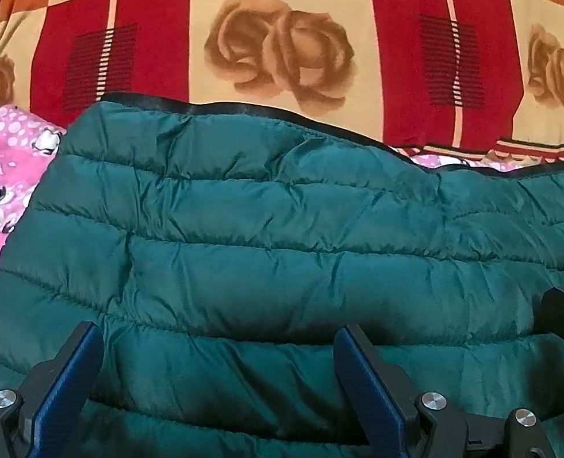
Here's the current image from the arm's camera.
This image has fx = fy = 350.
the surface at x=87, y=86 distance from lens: 43.8 centimeters.
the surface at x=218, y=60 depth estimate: 43.8 centimeters.
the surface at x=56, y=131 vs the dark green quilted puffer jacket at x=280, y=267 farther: The surface at x=56, y=131.
